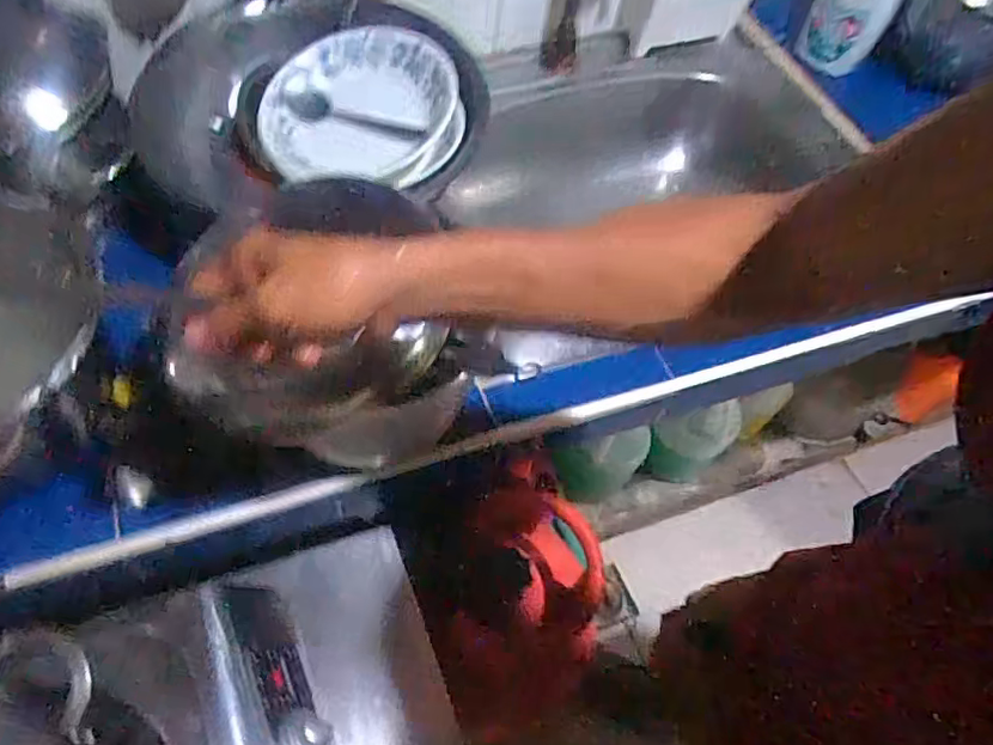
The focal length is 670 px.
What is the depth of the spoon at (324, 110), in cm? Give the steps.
Opposite edges: (285, 103), (426, 130)
True size across the line of sight ≈ 15.6 cm
Size in pixels = √((426 - 285)² + (130 - 103)²) = 144 px
Distance = focal length · true size / size in pixels = 670 · 15.6 / 144 = 72.6 cm
